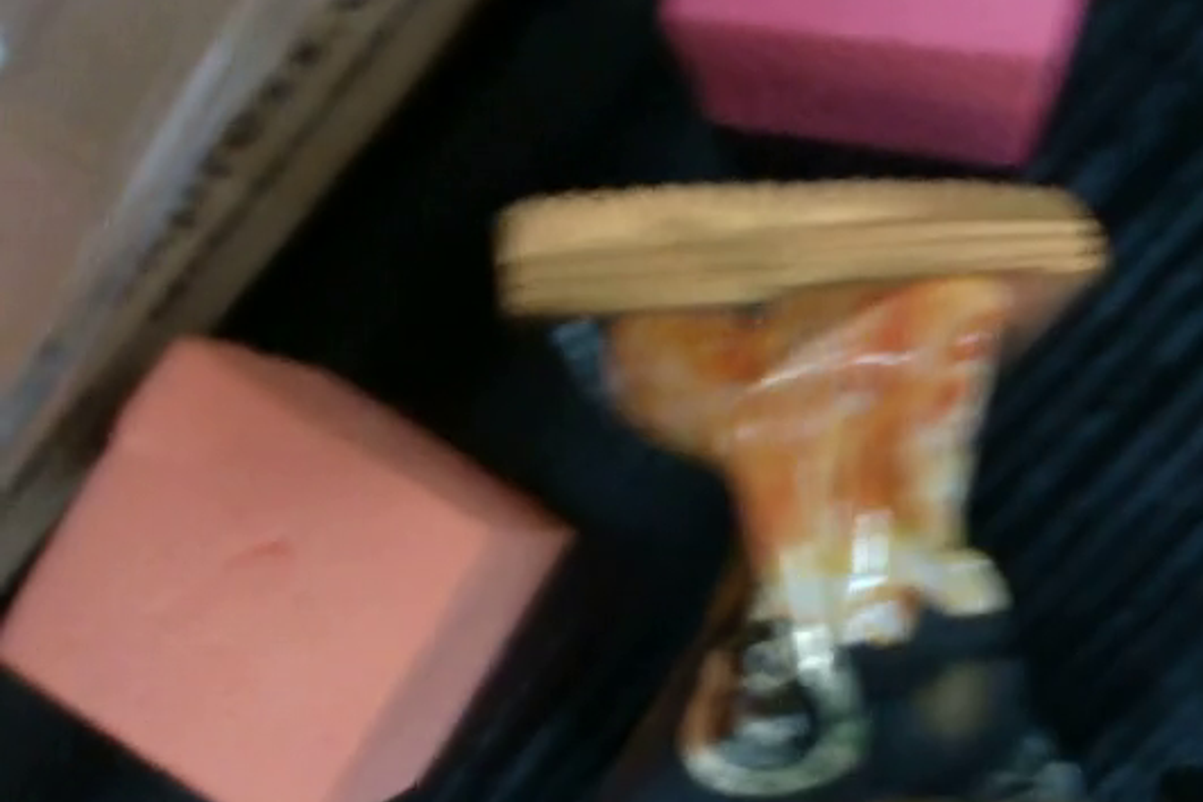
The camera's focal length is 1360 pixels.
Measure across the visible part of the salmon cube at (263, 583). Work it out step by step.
Actual span ≈ 4.8 cm
Edge pixels: (91, 472), (468, 715)
Span in the image = √((468 - 91)² + (715 - 472)²) = 449 px
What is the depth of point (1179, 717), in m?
0.158
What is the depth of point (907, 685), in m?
0.127
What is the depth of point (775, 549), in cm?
12.5
